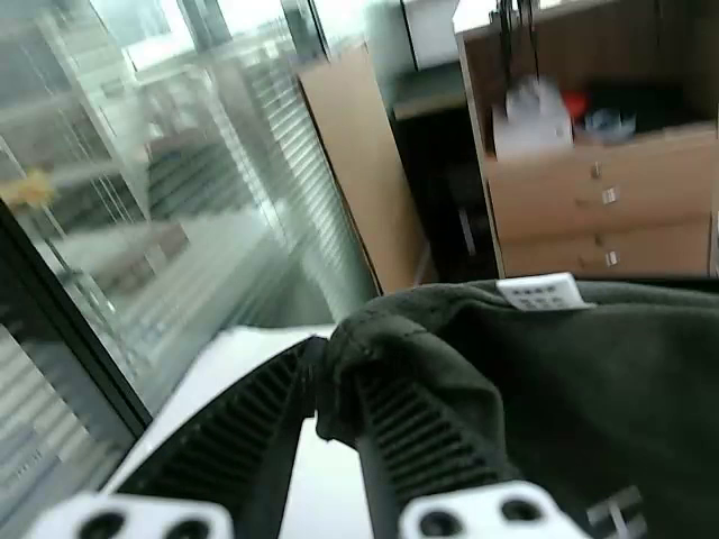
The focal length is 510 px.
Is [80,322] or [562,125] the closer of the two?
[80,322]

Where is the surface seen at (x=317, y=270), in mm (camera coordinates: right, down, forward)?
(-106, 1, 1261)

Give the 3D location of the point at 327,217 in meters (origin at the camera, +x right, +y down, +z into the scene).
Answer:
(-0.086, -0.139, 1.348)

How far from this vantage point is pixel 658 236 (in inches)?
60.39

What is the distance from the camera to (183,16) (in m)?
0.908

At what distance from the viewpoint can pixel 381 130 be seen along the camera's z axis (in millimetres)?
1732

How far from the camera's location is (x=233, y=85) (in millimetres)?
1025

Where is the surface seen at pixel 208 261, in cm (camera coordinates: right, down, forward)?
(-26.4, -1.5, 88.6)

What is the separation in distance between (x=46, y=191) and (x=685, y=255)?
1.637 metres

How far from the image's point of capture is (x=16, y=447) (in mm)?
564

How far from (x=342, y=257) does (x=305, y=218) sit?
21.3 centimetres

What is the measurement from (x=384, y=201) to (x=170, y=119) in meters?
0.962

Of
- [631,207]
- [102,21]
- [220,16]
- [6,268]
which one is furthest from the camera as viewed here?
[631,207]

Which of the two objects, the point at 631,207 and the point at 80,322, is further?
the point at 631,207

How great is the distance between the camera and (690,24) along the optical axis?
1.445m

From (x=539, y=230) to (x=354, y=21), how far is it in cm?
92.5

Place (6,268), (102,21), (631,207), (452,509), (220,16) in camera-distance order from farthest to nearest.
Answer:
(631,207), (220,16), (102,21), (6,268), (452,509)

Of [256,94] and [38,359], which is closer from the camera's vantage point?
[38,359]

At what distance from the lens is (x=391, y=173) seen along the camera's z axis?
5.879 feet

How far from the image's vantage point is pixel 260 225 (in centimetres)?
105.6

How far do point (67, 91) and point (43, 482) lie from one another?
0.486 meters

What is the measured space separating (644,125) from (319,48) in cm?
95.4

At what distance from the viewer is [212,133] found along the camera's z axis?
94.7 centimetres
